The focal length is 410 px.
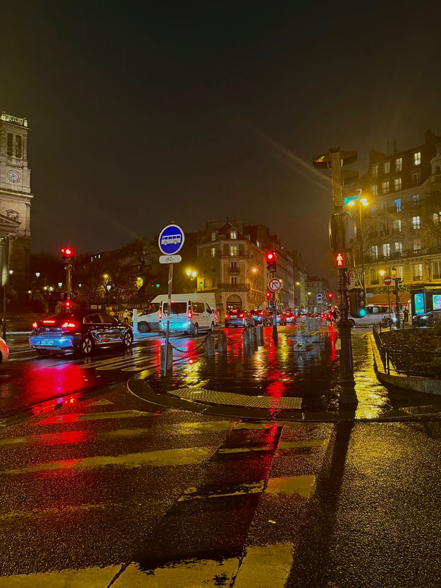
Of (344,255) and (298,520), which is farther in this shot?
(344,255)

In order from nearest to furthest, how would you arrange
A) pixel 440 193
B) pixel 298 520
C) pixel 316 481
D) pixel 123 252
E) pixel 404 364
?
1. pixel 298 520
2. pixel 316 481
3. pixel 404 364
4. pixel 440 193
5. pixel 123 252

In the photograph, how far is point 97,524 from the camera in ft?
9.85

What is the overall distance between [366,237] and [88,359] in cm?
5797

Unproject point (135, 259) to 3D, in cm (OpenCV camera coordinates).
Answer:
(-1252, -501, 6012)

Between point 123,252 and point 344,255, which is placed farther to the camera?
point 123,252

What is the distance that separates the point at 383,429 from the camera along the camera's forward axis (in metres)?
5.56

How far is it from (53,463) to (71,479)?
23.7 inches

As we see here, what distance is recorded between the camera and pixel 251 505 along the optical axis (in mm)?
3271

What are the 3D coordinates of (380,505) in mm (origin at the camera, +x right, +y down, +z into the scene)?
(1270, 1675, 3248)

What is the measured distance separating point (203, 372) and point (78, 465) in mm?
7013

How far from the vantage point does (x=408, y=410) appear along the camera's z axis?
21.2 feet

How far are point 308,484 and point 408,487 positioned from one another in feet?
2.83

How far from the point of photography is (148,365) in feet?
41.7

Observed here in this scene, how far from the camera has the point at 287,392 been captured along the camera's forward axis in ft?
26.7

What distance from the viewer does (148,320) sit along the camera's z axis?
3116 centimetres

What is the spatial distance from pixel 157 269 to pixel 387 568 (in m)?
63.2

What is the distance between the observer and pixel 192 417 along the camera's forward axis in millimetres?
6352

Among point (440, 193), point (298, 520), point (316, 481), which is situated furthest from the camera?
point (440, 193)

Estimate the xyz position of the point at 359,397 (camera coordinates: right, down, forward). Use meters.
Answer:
(2.57, 1.92, 7.59)

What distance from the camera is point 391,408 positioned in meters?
6.62

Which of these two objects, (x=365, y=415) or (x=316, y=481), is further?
(x=365, y=415)

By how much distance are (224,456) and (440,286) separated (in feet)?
124
